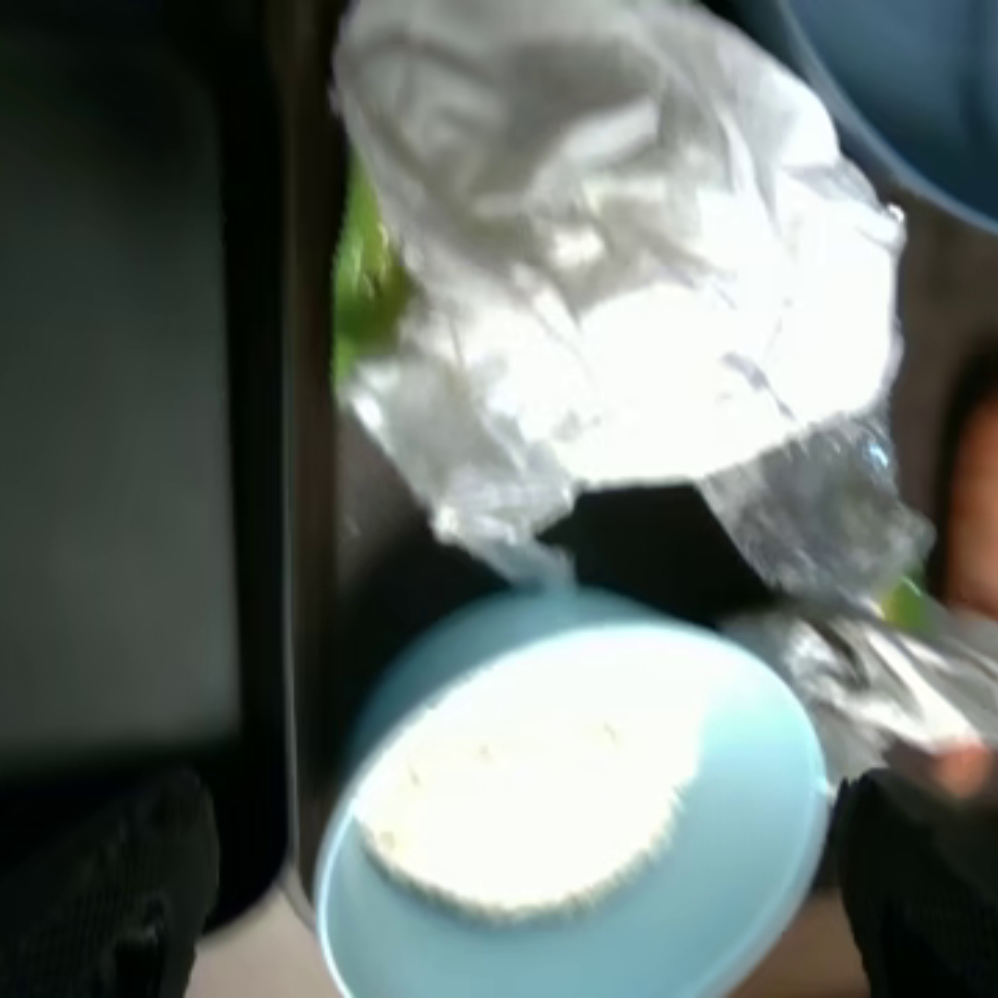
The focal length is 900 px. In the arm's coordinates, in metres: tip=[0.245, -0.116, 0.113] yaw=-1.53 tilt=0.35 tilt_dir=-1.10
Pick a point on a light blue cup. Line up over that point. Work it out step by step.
Light blue cup: pixel (677, 932)
Spot straight below the gripper: (349, 493)
Error right in the picture ≈ 0.077 m
Error up in the picture ≈ -0.122 m
Picture right, in the arm's axes = (cos(yaw), sin(yaw)) = (cos(-1.53), sin(-1.53)) = (0.041, -0.999)
Picture up, in the arm's axes = (-sin(yaw), cos(yaw)) = (0.999, 0.041)
Move = error right * picture right + error up * picture up = 0.077 * (0.041, -0.999) + (-0.122) * (0.999, 0.041) = (-0.119, -0.082) m
Goal = tip + move = (0.245, -0.116) + (-0.119, -0.082) = (0.126, -0.198) m
Distance to move = sqrt((-0.119)^2 + (-0.082)^2) = 0.145 m
Lined up before moving (within 0.02 m)? 0.145 >= 0.02, so no
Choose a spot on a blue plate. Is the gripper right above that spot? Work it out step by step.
Blue plate: pixel (938, 73)
Spot straight below the gripper: (349, 493)
Error right in the picture ≈ 0.141 m
Error up in the picture ≈ 0.093 m
Picture right, in the arm's axes = (cos(yaw), sin(yaw)) = (cos(-1.53), sin(-1.53)) = (0.041, -0.999)
Picture up, in the arm's axes = (-sin(yaw), cos(yaw)) = (0.999, 0.041)
Move = error right * picture right + error up * picture up = 0.141 * (0.041, -0.999) + 0.093 * (0.999, 0.041) = (0.099, -0.137) m
Goal = tip + move = (0.245, -0.116) + (0.099, -0.137) = (0.344, -0.253) m
Distance to move = sqrt(0.099^2 + (-0.137)^2) = 0.169 m
Lined up (within 0.02 m)? 0.169 >= 0.02, so no
